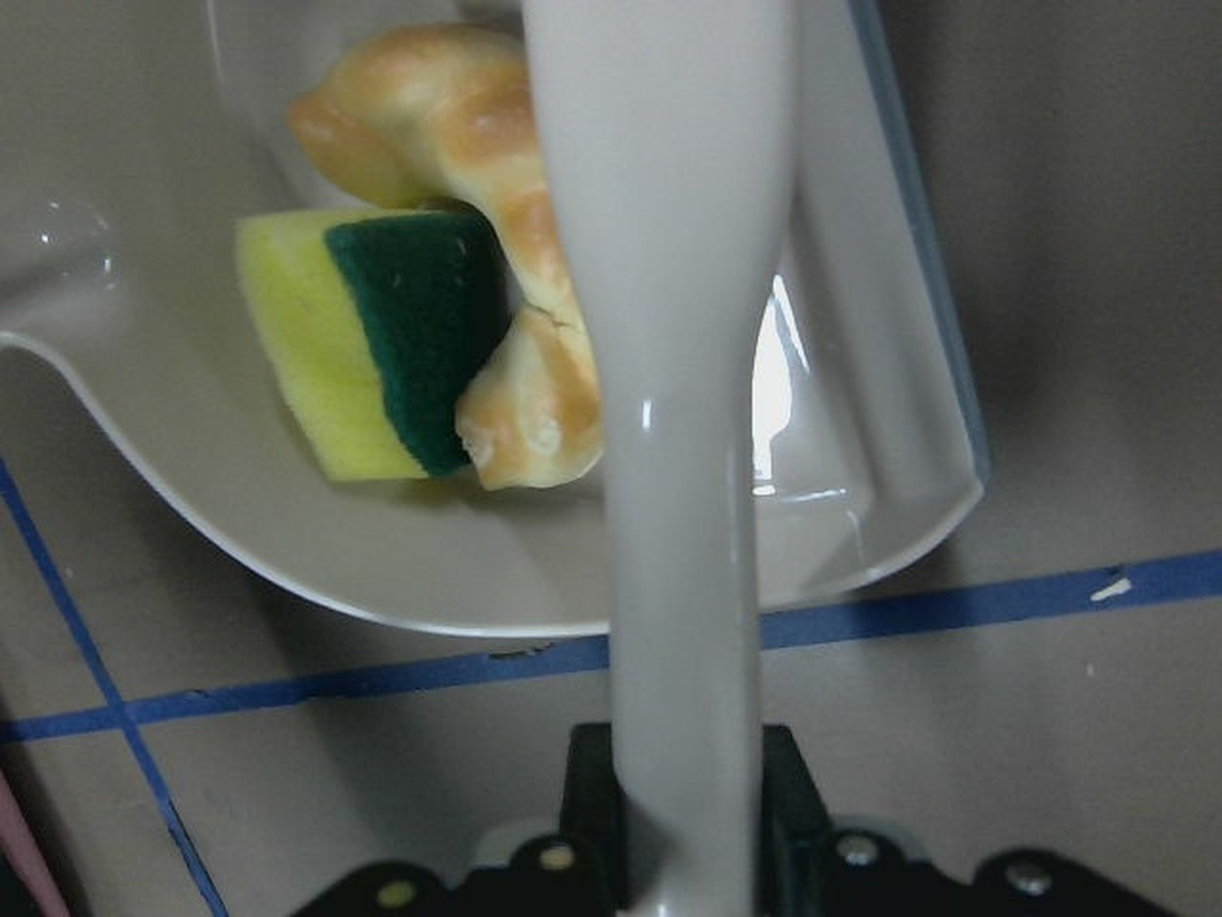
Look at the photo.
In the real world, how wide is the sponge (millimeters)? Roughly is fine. About 50 mm.
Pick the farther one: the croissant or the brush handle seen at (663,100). The croissant.
